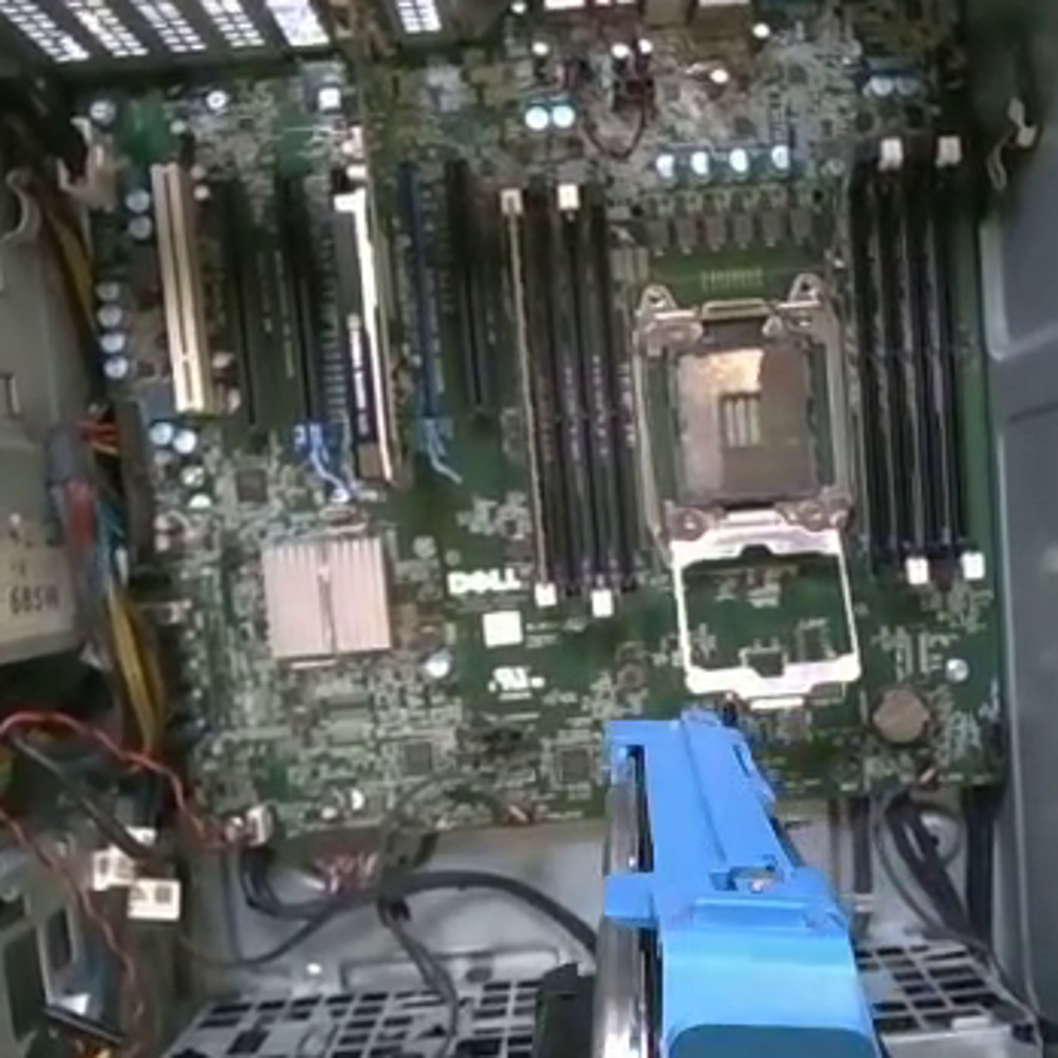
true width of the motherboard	317 millimetres.
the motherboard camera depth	446 millimetres.
